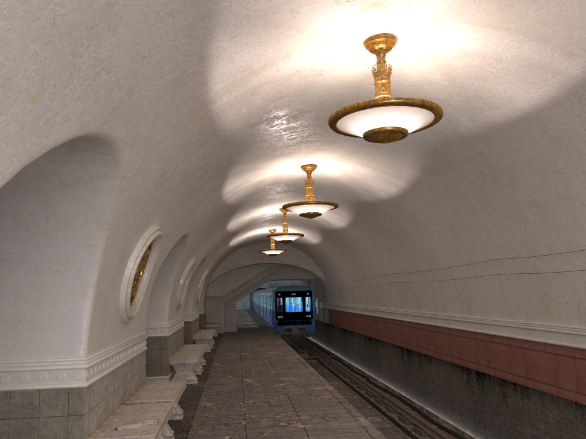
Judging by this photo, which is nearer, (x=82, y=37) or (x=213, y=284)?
(x=82, y=37)

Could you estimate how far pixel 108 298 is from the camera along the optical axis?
5.53 m

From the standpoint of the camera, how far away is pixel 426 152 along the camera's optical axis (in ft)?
25.0

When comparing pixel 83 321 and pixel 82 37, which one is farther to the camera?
pixel 83 321

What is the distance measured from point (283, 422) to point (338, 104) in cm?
432

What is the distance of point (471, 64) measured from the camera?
514cm

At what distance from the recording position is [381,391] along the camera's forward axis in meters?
14.9

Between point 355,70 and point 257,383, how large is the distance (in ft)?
23.2

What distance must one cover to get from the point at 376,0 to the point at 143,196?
287 cm

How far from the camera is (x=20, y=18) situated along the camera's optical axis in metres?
2.10

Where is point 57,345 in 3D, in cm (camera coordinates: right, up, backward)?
(-214, -115, -485)

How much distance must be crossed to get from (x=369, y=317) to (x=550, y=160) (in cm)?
1183

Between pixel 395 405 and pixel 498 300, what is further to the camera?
pixel 395 405

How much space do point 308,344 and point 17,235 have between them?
2342 cm

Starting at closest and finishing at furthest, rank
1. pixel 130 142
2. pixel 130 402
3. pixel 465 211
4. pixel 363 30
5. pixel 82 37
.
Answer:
pixel 82 37
pixel 130 142
pixel 363 30
pixel 130 402
pixel 465 211

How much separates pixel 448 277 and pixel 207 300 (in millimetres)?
16214

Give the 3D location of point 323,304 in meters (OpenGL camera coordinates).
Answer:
(1.47, -4.06, -25.62)

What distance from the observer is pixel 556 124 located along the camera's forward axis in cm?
538

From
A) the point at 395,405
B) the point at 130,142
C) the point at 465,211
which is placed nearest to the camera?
the point at 130,142

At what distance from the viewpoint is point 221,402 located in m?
8.82

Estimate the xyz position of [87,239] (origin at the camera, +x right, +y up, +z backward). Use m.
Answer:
(-1.83, -0.18, -4.75)

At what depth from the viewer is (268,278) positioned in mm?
26049

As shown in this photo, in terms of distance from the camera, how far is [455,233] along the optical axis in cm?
927
